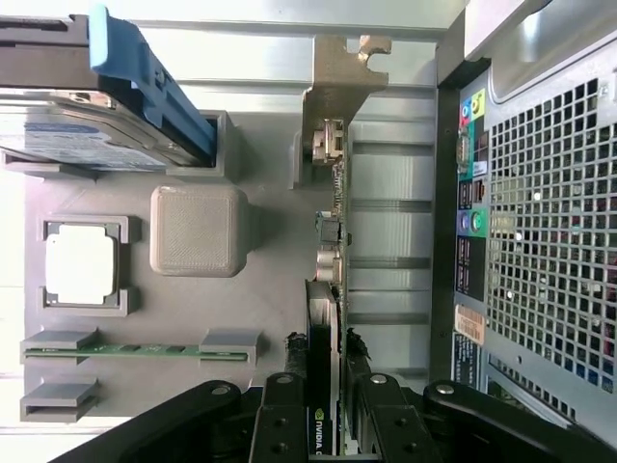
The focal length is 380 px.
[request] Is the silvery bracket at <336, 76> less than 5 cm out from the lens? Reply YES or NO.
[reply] NO
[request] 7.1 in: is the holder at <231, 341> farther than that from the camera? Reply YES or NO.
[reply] YES
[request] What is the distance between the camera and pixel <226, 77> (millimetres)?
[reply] I'd estimate 259 mm.
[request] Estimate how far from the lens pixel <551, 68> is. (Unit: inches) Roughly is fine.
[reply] The depth is 6 in.
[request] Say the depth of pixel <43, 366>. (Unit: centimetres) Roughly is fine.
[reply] About 23 cm from the camera.
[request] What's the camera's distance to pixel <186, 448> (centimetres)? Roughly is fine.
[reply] I'd estimate 9 cm.
